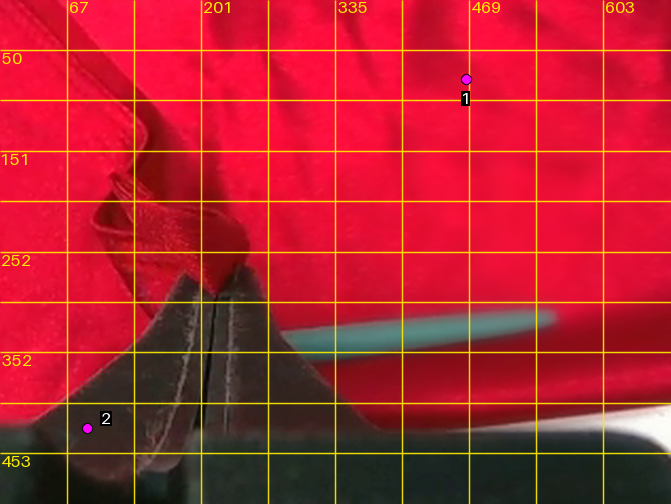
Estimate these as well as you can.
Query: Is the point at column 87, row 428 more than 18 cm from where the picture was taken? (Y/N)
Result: N
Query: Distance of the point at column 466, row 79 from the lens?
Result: 22.0 cm.
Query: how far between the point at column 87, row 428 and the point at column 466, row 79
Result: approx 16.4 cm
